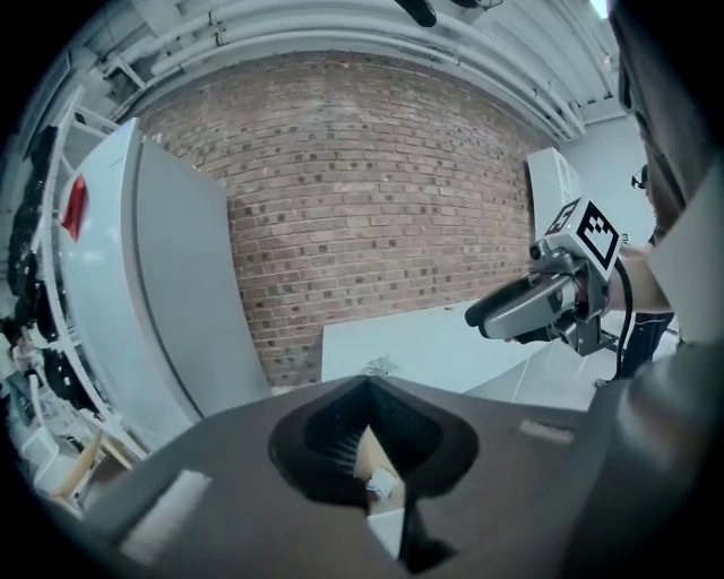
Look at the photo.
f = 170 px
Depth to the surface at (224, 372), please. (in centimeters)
49.0 centimeters
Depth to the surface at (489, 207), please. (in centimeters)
94.0 centimeters
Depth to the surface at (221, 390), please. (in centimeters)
43.9 centimeters
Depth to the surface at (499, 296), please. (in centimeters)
19.6 centimeters
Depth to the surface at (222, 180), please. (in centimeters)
62.5 centimeters
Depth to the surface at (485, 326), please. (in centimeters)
14.1 centimeters
